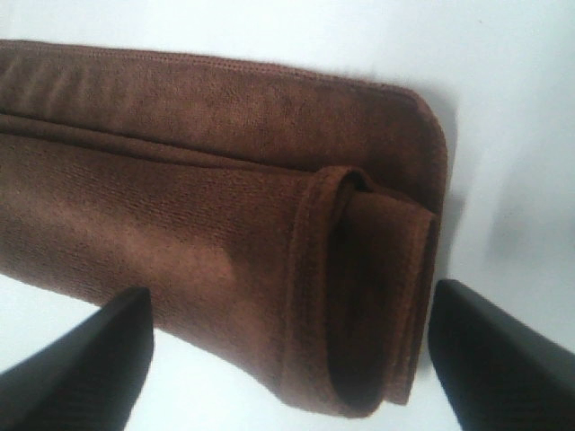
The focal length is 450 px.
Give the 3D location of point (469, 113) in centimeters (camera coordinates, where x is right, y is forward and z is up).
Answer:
(6.1, 15.3, 2.9)

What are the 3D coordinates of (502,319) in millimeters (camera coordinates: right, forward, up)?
(45, 95, -25)

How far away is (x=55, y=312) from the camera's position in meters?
0.235

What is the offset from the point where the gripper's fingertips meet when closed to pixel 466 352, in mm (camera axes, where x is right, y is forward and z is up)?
(39, -20, -2)

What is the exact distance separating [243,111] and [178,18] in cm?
5.5

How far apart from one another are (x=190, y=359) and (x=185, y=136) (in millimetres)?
102

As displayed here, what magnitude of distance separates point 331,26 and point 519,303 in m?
0.118

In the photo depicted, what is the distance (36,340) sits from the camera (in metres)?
0.244

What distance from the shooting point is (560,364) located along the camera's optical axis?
7.8cm

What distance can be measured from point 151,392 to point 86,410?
0.147 m

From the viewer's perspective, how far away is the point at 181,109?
0.594ft

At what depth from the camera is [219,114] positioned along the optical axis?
175mm

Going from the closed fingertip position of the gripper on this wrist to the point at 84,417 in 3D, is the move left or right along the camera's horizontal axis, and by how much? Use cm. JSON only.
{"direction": "left", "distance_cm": 3.7}

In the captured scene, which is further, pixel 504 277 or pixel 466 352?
pixel 504 277

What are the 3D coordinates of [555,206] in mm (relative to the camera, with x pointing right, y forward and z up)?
(86, 146, -2)

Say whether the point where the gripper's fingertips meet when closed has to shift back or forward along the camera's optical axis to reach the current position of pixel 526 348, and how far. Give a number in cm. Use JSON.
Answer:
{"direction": "back", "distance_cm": 3.7}

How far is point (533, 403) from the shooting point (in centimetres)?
7.5

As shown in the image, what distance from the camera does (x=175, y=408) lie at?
213mm

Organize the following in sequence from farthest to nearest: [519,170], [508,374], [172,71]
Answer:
1. [172,71]
2. [519,170]
3. [508,374]

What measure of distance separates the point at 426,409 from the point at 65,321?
7.05 inches

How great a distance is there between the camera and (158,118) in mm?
185

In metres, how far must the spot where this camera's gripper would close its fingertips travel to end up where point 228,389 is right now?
0.100

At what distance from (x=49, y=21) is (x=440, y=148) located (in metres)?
0.190

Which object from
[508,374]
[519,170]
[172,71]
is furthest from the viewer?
[172,71]

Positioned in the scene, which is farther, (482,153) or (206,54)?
(206,54)

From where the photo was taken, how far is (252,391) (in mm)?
196

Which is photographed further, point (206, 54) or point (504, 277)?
point (206, 54)
